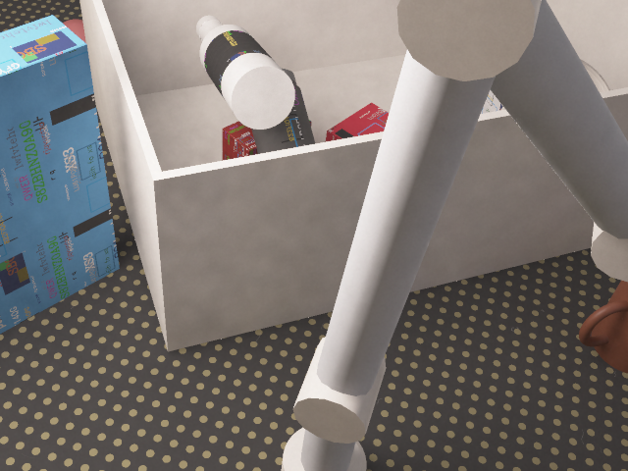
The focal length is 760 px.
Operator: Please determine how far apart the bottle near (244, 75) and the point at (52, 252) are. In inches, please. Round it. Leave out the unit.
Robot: 9
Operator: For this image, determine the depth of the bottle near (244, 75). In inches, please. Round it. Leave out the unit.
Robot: 26
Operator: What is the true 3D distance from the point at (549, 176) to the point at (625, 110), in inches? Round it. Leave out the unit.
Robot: 3
